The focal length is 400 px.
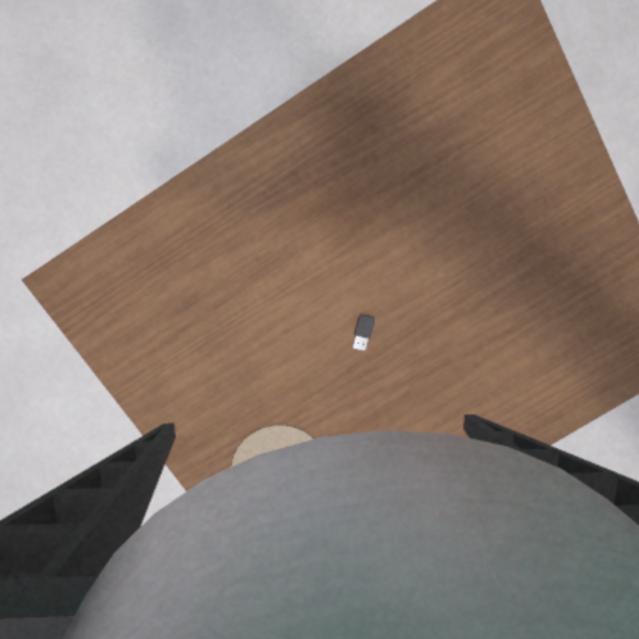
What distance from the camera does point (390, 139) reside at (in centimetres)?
35.7

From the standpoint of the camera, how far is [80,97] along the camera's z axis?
0.320 m

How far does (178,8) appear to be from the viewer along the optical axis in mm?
316

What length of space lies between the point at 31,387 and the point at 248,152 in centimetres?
29.8

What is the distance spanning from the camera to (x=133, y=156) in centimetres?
33.5

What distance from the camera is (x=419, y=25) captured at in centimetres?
34.2

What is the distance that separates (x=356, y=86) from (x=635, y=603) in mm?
388

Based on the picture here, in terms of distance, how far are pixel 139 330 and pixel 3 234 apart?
0.143 meters

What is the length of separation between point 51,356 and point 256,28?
1.120 ft

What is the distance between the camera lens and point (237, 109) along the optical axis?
0.337m

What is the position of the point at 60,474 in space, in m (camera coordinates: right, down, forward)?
(-0.257, 0.153, 0.384)

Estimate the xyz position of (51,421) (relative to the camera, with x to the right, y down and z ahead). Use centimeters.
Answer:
(-25.9, 9.8, 37.2)

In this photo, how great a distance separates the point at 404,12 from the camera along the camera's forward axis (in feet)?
1.110

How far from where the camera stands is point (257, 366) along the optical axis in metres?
0.385
